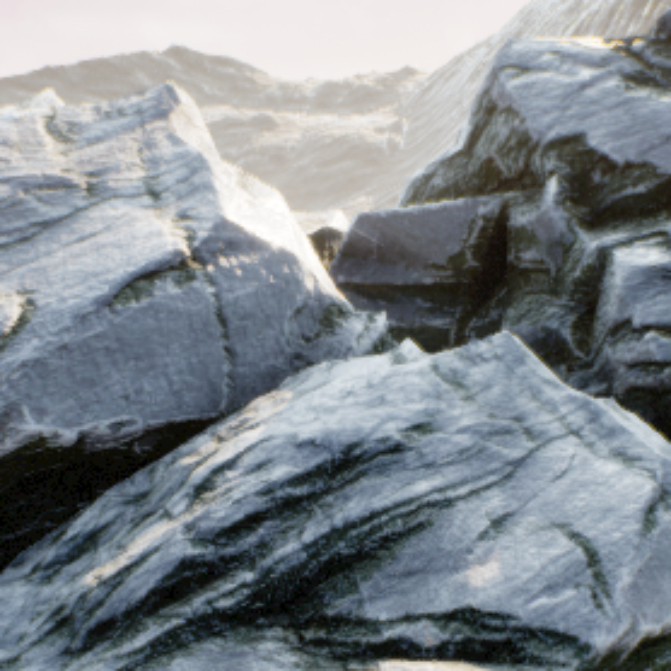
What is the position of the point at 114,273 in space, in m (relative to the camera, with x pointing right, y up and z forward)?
(-2.48, 0.64, 8.96)

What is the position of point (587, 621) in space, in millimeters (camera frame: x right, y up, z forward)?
(1546, -1751, 4483)

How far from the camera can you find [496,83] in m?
13.8

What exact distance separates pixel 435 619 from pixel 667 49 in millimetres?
11176

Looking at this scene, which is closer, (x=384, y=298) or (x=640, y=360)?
(x=640, y=360)

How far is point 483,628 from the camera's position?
476cm

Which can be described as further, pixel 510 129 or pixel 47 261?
pixel 510 129

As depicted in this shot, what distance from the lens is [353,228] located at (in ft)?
45.2

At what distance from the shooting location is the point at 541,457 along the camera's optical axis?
6219 mm

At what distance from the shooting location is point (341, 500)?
6240mm

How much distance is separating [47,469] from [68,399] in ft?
2.66

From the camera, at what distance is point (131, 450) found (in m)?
8.07

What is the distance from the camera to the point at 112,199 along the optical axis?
36.6 feet

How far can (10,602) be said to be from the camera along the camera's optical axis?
6.95m

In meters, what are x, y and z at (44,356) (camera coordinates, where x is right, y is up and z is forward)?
(-2.87, -0.24, 7.75)

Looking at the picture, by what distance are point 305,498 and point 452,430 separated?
1.43 metres

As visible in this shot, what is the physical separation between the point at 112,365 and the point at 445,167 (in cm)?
950

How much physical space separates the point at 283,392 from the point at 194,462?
1541 millimetres

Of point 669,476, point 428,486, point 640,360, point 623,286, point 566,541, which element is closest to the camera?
point 566,541

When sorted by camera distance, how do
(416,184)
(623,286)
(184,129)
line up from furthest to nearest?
(416,184) → (184,129) → (623,286)

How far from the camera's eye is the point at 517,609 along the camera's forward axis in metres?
4.76

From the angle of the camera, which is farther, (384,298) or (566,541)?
(384,298)

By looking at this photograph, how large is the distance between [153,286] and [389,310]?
18.2 ft
